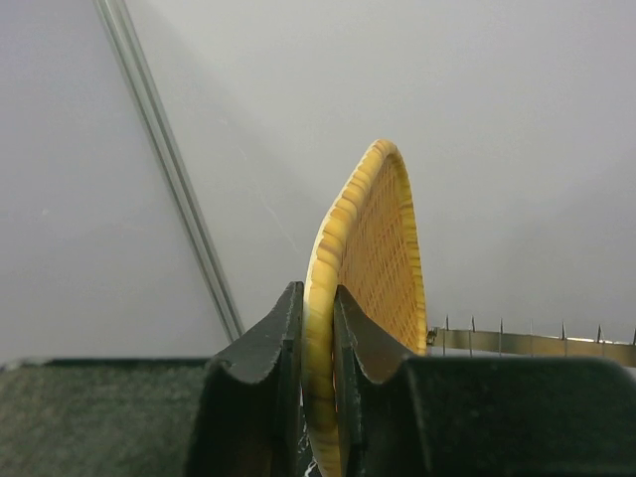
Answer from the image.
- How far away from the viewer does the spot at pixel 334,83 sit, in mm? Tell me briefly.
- 502 mm.
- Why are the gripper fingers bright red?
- They aren't red; the gripper fingers are black or dark grey.
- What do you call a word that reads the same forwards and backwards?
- A palindrome
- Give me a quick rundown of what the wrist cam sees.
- Dark gripper fingers reach in from both sides at the bottom, with a yellow-orange woven piece standing upright between them. Behind it on the right is a light-coloured rack with a row of thin upright pins. The background is a plain grey-white surface, with a slanted metallic strip on the left.
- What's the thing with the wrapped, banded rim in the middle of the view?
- It looks like a yellow-orange woven plate or shallow basket, seen nearly edge-on.
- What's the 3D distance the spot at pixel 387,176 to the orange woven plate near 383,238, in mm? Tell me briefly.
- Best guess: 37 mm.
